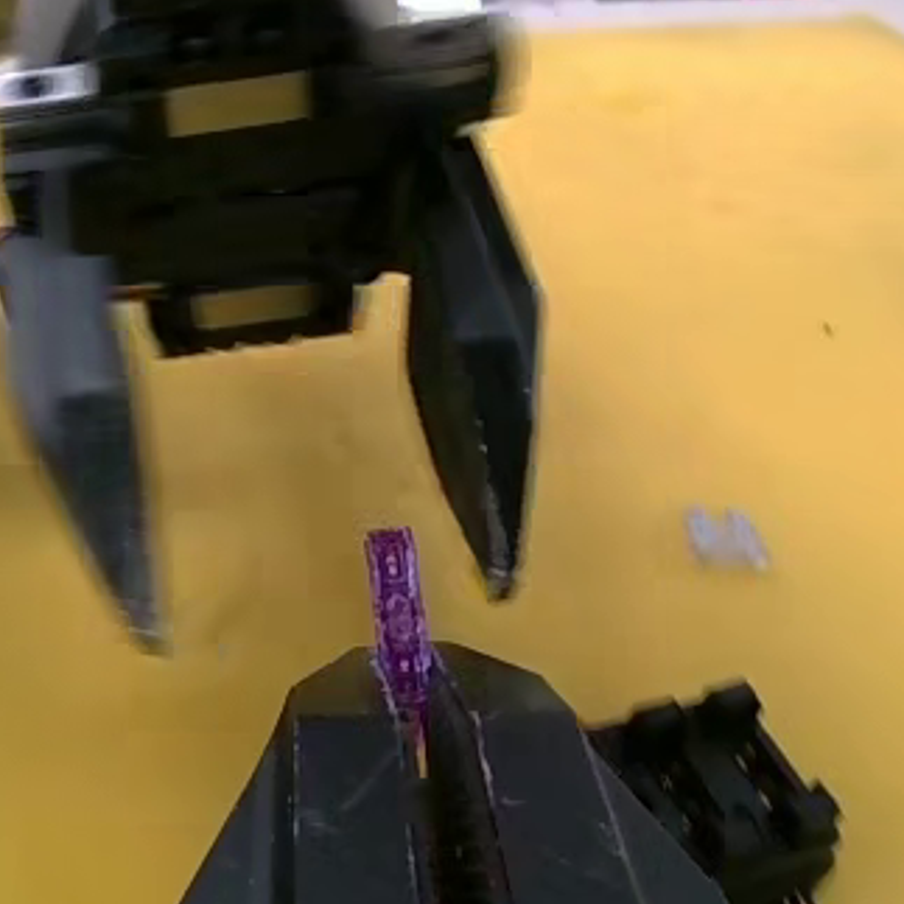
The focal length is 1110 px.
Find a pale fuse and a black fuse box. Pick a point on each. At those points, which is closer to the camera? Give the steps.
Pale fuse: pixel (726, 533), depth ≈ 27.9 cm
Black fuse box: pixel (726, 793), depth ≈ 19.0 cm
Depths: 19.0 < 27.9
Answer: black fuse box
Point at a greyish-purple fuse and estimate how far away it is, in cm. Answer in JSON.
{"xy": [393, 603], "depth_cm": 10.3}
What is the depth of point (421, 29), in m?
0.16
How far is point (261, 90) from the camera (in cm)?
15.9
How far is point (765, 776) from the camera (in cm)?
19.9
